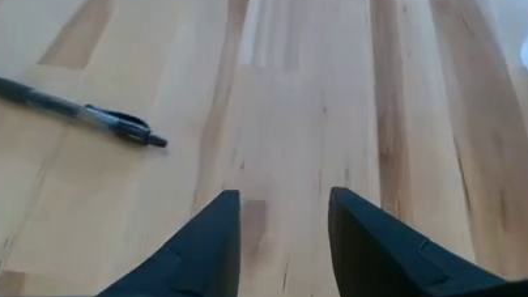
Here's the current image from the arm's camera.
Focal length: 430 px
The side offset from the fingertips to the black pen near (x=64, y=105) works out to 11.2 cm to the left.
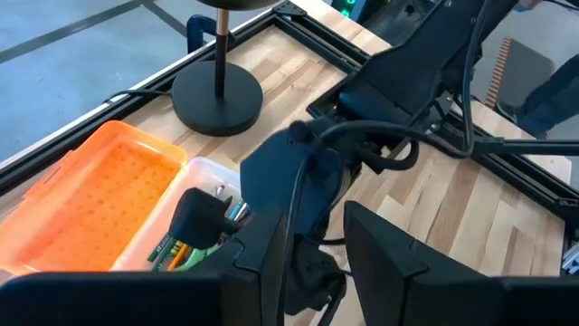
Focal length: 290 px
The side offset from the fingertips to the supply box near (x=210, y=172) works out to 13.7 cm to the left.
